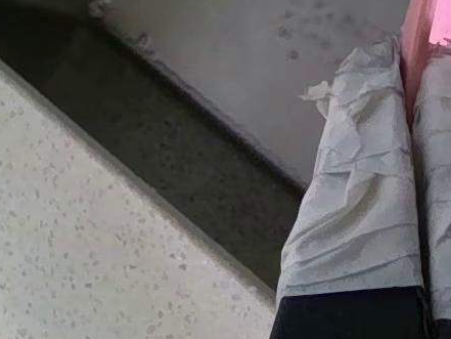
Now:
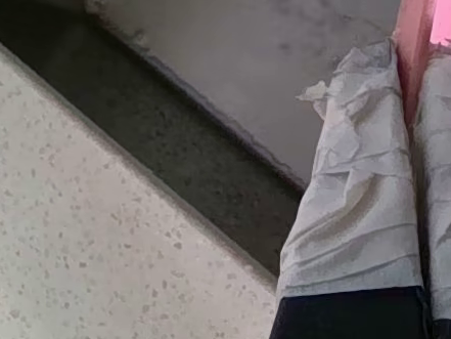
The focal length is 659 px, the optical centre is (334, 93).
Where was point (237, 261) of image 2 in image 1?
[242, 282]
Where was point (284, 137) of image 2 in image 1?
[290, 143]
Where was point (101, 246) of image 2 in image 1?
[106, 266]
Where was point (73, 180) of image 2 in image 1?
[77, 201]
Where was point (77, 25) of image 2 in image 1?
[80, 31]
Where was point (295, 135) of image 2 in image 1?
[300, 139]
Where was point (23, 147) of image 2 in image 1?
[26, 168]
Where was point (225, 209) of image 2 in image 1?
[230, 224]
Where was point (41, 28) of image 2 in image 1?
[44, 38]
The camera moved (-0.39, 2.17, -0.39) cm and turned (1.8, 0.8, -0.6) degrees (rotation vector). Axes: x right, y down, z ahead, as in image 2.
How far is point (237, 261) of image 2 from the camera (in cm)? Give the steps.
Match in image 1: (242, 282)
Lens distortion: small
Corrected for the turn = (242, 282) rotated by (-1.8, -0.8, 0.6) degrees = (230, 304)
Parallax in y = 304 - 261 = 43 px
Pixels from centre = 304 - 93 = 211 px
Depth = (focal length * move down - pixels from centre * move ahead) / parallax = (659 * 2.17 - 211 * (-0.39)) / 43 = (1430.03 - (-82.29)) / 43 = 1512.32 / 43 = 35.2 cm
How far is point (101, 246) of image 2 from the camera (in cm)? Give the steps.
Match in image 1: (106, 266)
Lens distortion: small
Corrected for the turn = (106, 266) rotated by (-1.8, -0.8, 0.6) degrees = (92, 287)
Parallax in y = 287 - 246 = 41 px
Pixels from centre = 287 - 93 = 194 px
Depth = (focal length * move down - pixels from centre * move ahead) / parallax = (659 * 2.17 - 194 * (-0.39)) / 41 = (1430.03 - (-75.66)) / 41 = 1505.69 / 41 = 36.7 cm
